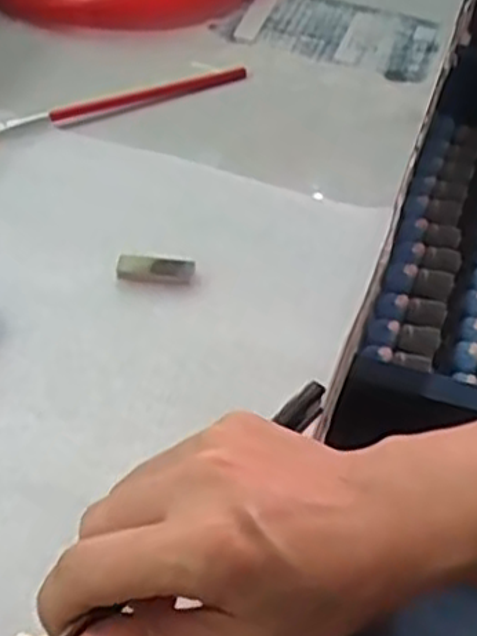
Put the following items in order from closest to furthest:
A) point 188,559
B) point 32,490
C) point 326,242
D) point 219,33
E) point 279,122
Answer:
point 188,559
point 32,490
point 326,242
point 279,122
point 219,33

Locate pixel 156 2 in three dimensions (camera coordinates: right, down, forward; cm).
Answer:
(-5.9, -22.5, 60.9)

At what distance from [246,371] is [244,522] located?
144mm

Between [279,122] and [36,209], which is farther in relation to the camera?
[279,122]

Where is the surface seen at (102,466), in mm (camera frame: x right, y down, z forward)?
(-55, 61, 362)

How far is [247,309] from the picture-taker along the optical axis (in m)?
0.412

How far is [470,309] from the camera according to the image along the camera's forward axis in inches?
27.44

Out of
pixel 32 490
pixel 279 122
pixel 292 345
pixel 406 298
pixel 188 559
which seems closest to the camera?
pixel 188 559

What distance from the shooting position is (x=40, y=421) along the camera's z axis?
1.233 ft

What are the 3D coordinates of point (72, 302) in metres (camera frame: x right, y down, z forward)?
(-0.079, -0.007, 0.418)

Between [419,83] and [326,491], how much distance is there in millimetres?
342

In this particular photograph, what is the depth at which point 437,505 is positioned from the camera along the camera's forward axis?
0.912 feet

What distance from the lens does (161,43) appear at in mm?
570

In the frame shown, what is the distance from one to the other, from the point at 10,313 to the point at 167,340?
76 millimetres

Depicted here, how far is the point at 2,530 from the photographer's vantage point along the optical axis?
346 millimetres

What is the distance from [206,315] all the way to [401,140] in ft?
0.613

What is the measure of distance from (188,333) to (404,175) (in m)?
0.177

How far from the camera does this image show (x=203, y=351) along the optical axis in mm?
397

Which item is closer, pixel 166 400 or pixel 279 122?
pixel 166 400

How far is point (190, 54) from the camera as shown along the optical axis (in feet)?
1.827

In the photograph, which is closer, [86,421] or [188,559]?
[188,559]

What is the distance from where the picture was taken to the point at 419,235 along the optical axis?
74.8cm

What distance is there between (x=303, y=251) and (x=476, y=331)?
298 millimetres
